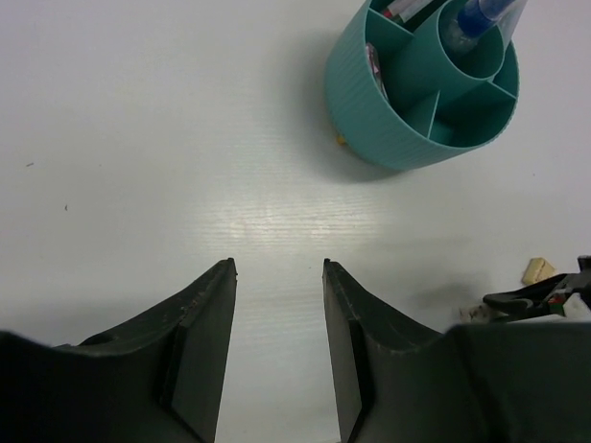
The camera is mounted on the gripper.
Depth reading at the surface at <390, 147>?
1: 965 mm
2: 299 mm
3: 1732 mm
4: 537 mm
Answer:
2
Depth reading at the surface at <165, 406>?
1: 36 mm
2: 73 mm
Answer:
2
Depth reading at the surface at <222, 57>?
1: 325 mm
2: 528 mm
Answer:
1
Depth reading at the surface at <500, 85>?
1: 210 mm
2: 321 mm
3: 489 mm
Answer:
2
